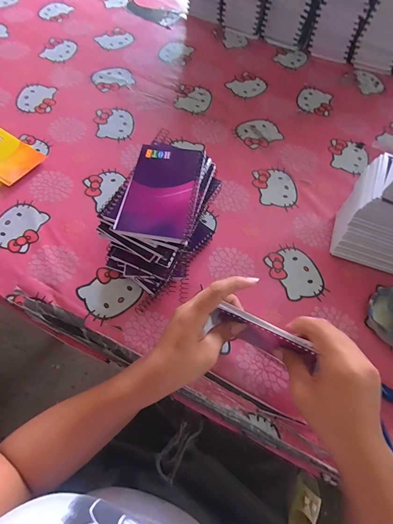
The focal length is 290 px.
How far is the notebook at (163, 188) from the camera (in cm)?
33.9
